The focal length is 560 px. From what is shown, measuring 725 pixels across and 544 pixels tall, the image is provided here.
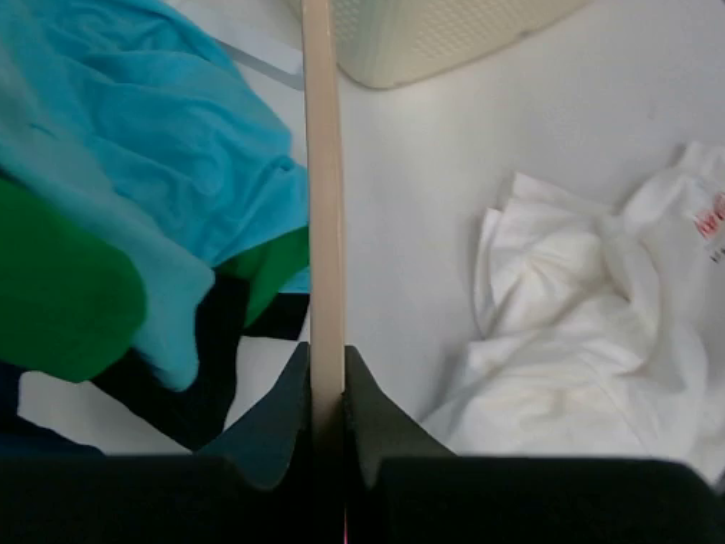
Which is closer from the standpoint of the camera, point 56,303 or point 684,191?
point 56,303

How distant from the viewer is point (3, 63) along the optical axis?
181mm

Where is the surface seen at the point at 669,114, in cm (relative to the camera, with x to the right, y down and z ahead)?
(32.3, -16.6, 60.4)

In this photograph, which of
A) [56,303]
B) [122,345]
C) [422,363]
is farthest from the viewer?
[422,363]

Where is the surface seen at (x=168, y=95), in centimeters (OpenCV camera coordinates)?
(-14.9, -13.5, 42.6)

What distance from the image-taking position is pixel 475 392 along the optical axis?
0.414 metres

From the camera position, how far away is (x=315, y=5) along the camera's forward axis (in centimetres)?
13.5

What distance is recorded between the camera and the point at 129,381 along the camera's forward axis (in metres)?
0.266

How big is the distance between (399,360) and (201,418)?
182mm

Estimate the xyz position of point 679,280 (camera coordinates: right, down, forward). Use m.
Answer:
(0.264, 0.008, 0.474)

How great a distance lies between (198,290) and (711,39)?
0.657m

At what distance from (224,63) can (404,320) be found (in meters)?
0.294

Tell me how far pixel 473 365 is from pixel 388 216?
0.161 meters

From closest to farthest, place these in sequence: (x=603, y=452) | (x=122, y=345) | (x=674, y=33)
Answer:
(x=122, y=345) → (x=603, y=452) → (x=674, y=33)

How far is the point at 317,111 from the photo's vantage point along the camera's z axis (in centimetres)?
12.4

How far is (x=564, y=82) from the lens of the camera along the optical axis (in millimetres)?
602

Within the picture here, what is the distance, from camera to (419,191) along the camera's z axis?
53.0 cm

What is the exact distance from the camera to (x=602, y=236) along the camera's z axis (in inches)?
19.00

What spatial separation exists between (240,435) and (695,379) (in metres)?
0.430

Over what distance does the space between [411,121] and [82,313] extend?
1.389ft

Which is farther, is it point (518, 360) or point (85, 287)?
point (518, 360)

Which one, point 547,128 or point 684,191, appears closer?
point 684,191

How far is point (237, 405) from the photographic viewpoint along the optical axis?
0.435 m
